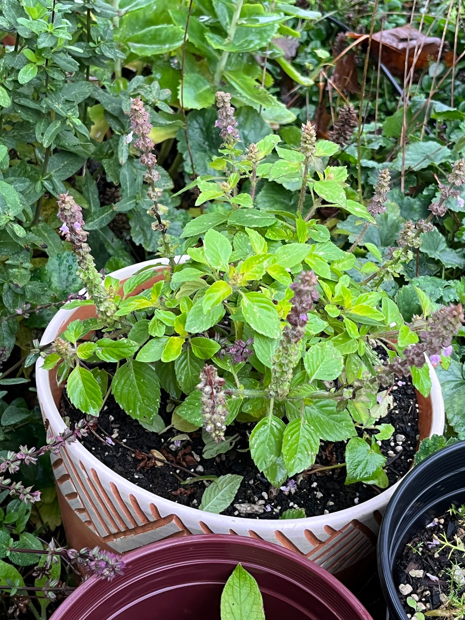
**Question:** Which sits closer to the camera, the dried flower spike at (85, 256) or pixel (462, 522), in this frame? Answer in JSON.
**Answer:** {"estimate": "dried flower spike at (85, 256)"}

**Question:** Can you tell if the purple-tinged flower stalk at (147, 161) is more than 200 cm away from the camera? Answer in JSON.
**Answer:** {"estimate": false}

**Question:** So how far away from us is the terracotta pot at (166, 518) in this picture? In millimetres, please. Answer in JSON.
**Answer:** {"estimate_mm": 646}

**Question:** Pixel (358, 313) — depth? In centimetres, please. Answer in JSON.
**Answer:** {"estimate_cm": 65.3}

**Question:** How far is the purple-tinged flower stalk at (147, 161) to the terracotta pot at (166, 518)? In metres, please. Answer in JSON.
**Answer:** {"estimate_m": 0.275}

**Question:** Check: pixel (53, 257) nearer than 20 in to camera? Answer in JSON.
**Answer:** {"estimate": false}

